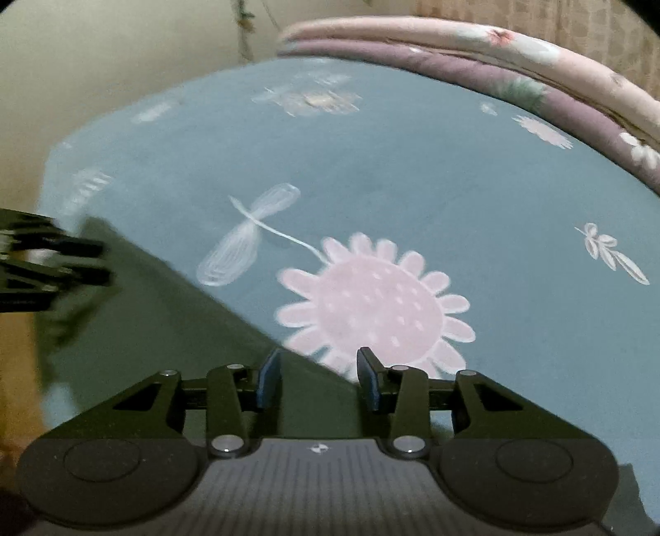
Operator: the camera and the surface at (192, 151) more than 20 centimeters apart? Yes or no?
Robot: yes
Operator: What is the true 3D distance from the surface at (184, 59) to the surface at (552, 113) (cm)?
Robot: 167.7 centimeters
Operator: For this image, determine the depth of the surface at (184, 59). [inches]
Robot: 47.6 inches
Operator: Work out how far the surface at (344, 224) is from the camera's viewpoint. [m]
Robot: 0.273 meters
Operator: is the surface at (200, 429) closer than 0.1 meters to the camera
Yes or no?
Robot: no
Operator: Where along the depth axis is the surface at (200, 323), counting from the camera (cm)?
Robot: 20.3 centimeters
